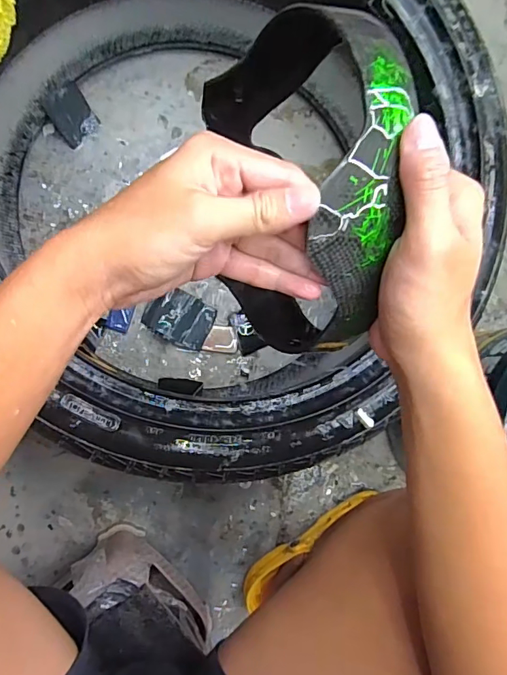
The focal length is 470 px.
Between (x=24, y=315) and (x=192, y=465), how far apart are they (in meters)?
0.289

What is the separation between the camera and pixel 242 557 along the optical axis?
2.301ft

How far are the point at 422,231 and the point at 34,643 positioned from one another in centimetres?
37.5

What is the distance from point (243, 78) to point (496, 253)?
0.349 metres

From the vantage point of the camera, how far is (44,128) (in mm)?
682

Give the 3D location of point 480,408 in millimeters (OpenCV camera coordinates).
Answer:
(114, 37, 243)

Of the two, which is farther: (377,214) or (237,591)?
(237,591)

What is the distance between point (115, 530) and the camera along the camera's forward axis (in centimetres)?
65.6

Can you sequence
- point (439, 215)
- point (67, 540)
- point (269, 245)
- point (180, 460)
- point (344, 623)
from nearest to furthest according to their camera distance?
1. point (439, 215)
2. point (269, 245)
3. point (344, 623)
4. point (180, 460)
5. point (67, 540)

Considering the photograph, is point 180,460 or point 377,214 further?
point 180,460

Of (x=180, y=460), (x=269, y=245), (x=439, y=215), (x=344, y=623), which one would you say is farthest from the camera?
(x=180, y=460)

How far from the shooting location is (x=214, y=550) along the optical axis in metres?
0.694

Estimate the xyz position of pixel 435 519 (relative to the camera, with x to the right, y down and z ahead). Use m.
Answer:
(0.098, 0.100, 0.256)

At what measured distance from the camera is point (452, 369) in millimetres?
241

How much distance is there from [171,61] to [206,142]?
0.605 meters

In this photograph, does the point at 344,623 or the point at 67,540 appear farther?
the point at 67,540

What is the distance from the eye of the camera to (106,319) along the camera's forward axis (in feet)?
2.225

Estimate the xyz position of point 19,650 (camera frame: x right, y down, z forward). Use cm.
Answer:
(-16.3, 21.8, 30.4)

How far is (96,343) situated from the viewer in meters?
0.672

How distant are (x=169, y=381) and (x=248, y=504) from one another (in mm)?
235

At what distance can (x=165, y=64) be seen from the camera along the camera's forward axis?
0.723 metres

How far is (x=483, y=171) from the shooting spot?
1.791ft

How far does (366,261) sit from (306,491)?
56.5 cm
